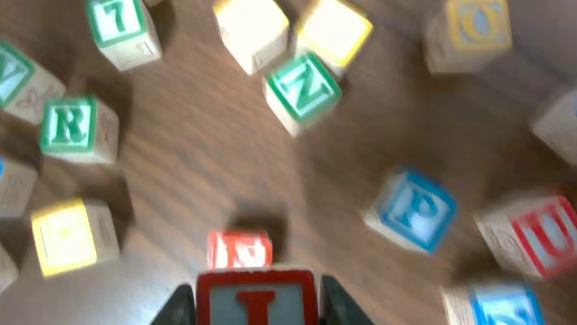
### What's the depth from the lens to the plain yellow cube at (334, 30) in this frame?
19.0 centimetres

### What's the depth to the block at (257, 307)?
8.4 centimetres

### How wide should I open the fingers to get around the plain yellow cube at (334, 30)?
3.5 centimetres

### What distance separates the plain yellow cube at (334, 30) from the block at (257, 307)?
15.8 centimetres

